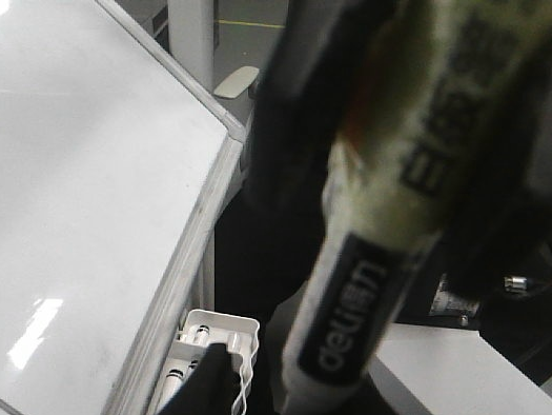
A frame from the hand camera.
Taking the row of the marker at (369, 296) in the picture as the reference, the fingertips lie below it.
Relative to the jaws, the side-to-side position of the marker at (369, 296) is 0.013 m right.
